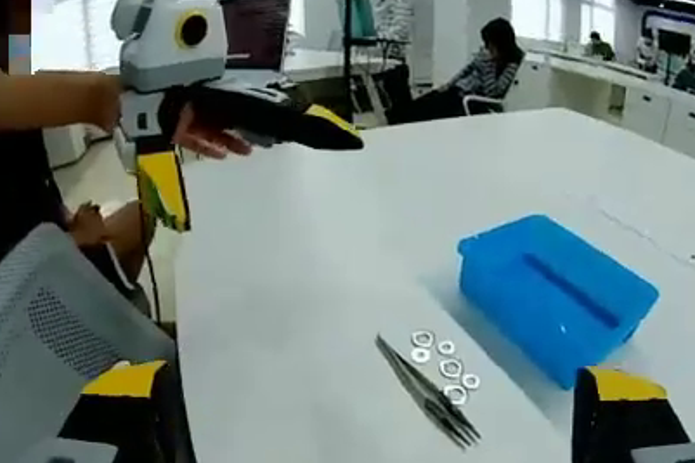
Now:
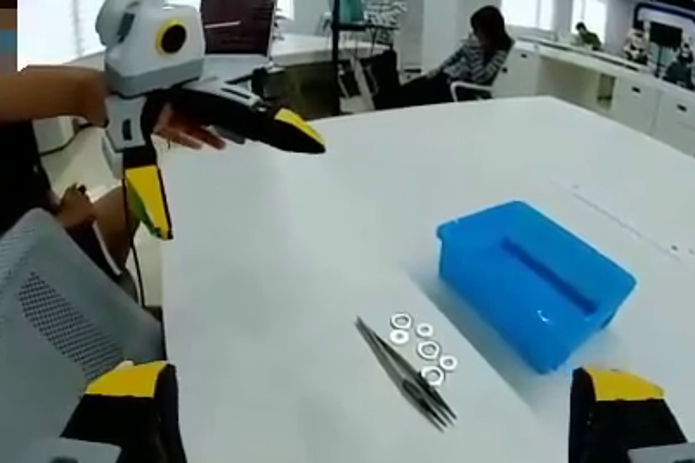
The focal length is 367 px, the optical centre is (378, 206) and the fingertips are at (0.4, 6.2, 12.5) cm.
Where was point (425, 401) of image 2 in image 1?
[448, 420]
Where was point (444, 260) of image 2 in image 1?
[465, 276]
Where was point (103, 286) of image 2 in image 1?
[114, 302]
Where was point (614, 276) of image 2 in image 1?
[637, 288]
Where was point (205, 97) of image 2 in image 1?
[228, 96]
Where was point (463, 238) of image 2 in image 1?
[484, 253]
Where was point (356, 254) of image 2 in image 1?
[375, 269]
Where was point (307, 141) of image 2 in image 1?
[343, 136]
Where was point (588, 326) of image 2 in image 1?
[611, 340]
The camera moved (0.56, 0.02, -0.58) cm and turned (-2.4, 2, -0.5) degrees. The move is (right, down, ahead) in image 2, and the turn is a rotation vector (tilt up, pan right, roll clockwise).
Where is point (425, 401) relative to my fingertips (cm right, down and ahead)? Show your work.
In image 1: (448, 420)
Lens distortion: too large to triangulate
Depth ≈ 23.7 cm
Right of the camera ≈ 3.4 cm
Down from the camera ≈ 14.1 cm
From the fingertips = (right, down, depth) - fingertips = (3.4, 14.1, 23.7) - (0.4, 6.2, 12.5) = (3.0, 7.9, 11.2) cm
Would closing now pinch that exact spot? no
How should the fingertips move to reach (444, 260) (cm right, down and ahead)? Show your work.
In image 1: (465, 276)
Lens distortion: small
Corrected for the turn = (465, 276) rotated by (2.4, -2, 0.5) degrees = (450, 260)
Shift in x = 450 - 444 = 6 px, too small to triangulate
Depth ≈ 34.3 cm
Right of the camera ≈ 6.3 cm
Down from the camera ≈ 5.2 cm
From the fingertips = (right, down, depth) - fingertips = (6.3, 5.2, 34.3) - (0.4, 6.2, 12.5) = (5.9, -1.0, 21.8) cm
Would closing now pinch that exact spot? no
